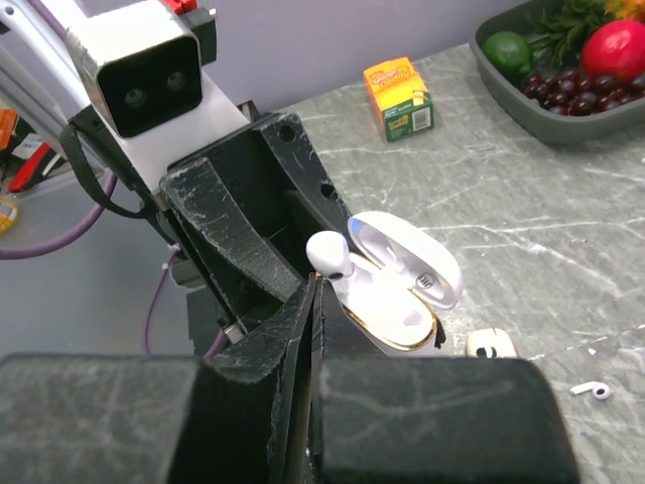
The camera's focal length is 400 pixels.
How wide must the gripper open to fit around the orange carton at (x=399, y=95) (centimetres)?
7.8 centimetres
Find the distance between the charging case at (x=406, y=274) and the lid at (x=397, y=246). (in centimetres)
1.3 centimetres
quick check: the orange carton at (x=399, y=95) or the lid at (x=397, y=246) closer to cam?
the lid
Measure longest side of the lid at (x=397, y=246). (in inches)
2.0 inches
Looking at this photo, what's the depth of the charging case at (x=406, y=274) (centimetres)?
15.6 centimetres
